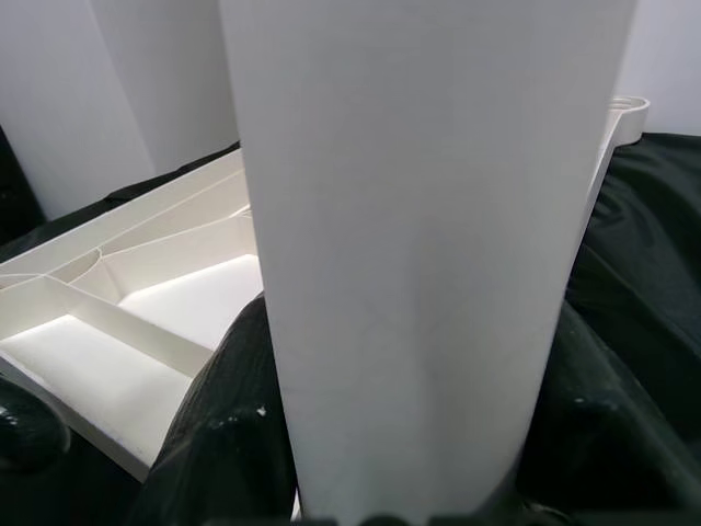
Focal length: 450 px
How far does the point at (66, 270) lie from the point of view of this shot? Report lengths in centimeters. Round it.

31 cm.

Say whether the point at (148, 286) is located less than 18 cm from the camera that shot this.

No.

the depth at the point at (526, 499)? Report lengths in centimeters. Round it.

6 cm.

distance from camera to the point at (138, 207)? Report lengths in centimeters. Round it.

38 cm.

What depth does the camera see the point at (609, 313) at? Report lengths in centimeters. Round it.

26 cm.

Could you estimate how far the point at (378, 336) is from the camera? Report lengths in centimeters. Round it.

5 cm.

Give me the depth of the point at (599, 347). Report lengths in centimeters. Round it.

6 cm.

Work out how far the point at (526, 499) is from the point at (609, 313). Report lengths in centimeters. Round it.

23 cm.

